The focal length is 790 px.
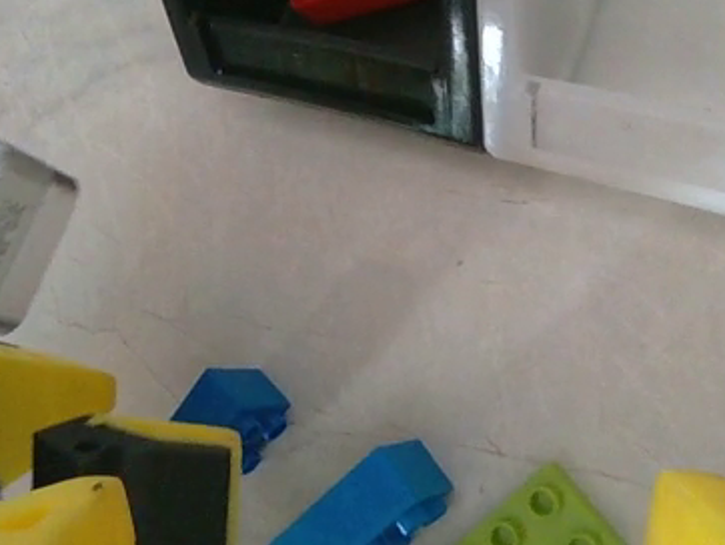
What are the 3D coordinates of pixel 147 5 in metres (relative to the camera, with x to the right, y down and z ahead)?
(-0.096, -0.119, 0.344)

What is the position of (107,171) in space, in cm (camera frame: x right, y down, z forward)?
(-11.1, -4.4, 34.2)

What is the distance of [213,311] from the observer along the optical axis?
1.007 feet

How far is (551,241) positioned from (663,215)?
0.114 feet

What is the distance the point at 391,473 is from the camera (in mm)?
232

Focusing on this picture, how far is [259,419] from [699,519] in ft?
0.670

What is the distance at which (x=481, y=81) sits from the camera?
21.3 centimetres

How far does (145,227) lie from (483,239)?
0.483ft

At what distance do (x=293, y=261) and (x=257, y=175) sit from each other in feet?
0.128

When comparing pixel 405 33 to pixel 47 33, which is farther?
pixel 47 33

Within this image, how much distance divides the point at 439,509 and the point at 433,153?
0.385 feet

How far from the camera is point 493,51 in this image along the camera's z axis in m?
0.204

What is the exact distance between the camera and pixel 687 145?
19.5 cm

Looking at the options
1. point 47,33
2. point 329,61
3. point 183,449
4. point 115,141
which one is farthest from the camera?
point 47,33

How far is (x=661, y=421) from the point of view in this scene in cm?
22.9

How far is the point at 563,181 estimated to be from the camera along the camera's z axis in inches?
9.85

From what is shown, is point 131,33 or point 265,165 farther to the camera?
point 131,33

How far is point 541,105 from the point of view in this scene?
0.688 ft

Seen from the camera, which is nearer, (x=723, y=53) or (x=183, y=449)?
(x=183, y=449)

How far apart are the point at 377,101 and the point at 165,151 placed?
12.0cm

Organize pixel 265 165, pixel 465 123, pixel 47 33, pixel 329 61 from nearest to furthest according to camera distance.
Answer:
pixel 465 123
pixel 329 61
pixel 265 165
pixel 47 33

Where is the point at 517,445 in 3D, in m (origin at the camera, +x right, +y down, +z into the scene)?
(0.048, 0.054, 0.248)

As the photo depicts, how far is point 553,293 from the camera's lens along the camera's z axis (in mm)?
247
